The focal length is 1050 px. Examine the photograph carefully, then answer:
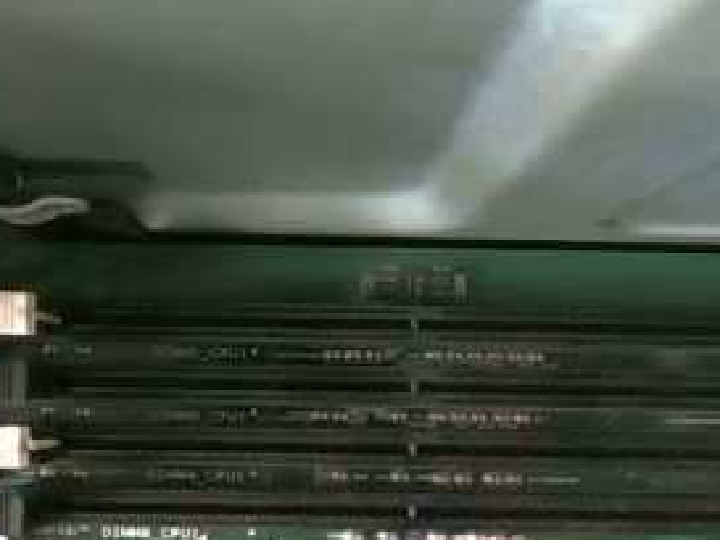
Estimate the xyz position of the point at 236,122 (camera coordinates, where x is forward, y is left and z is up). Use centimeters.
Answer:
(12.2, 1.4, 1.7)

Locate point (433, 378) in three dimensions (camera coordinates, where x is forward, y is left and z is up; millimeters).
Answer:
(173, -12, -18)

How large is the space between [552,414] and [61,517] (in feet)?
0.271

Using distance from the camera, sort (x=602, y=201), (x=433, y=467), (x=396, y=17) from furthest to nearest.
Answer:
(x=433, y=467)
(x=602, y=201)
(x=396, y=17)

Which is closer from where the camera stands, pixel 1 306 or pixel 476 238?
pixel 1 306

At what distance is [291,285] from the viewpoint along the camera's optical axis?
6.89 inches

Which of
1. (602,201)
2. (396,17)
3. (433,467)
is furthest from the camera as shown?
(433,467)

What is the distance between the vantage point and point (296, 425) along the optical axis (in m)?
0.171

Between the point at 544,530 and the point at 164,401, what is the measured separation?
6.6cm

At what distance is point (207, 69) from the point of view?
0.104m

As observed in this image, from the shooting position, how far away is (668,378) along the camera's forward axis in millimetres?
175

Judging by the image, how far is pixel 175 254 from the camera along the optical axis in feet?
0.571

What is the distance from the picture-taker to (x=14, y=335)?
0.159 m

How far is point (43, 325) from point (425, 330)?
0.204 feet

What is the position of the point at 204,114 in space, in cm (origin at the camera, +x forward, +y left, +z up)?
(11.8, 1.7, 1.7)

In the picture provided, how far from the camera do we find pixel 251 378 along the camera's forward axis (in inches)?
6.76

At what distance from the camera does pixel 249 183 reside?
0.504 feet

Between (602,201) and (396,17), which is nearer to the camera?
(396,17)

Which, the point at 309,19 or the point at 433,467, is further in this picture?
the point at 433,467

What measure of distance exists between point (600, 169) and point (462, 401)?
0.055 meters

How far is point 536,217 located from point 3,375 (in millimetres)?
83

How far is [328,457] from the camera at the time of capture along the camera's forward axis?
0.170m
